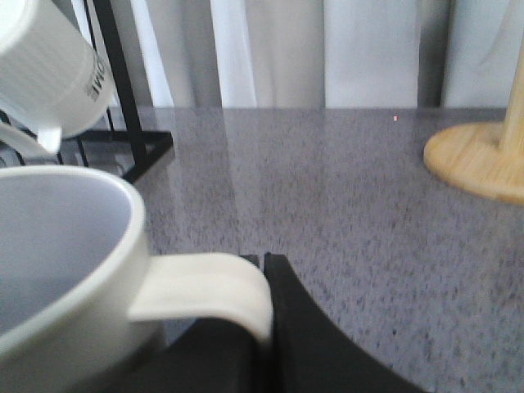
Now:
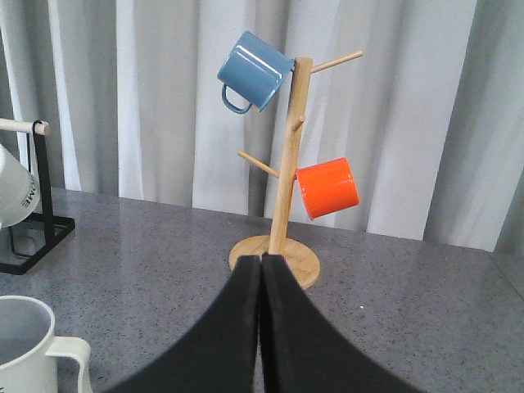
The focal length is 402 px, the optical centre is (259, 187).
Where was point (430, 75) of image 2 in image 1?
out of view
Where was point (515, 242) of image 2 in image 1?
out of view
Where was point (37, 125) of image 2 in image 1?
out of view
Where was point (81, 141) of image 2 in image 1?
[164, 32]
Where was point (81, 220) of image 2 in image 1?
[180, 136]
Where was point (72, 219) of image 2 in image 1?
[168, 134]
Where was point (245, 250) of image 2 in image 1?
[451, 146]
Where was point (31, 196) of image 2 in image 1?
[100, 83]
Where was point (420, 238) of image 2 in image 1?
out of view
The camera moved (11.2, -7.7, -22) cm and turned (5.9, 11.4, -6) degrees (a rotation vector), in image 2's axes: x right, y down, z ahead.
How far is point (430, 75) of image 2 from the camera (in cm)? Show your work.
In image 1: out of view, so can't triangulate
Depth ≈ 58.7 cm
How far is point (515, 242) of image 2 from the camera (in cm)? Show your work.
In image 1: out of view, so can't triangulate
Depth ≈ 70.2 cm
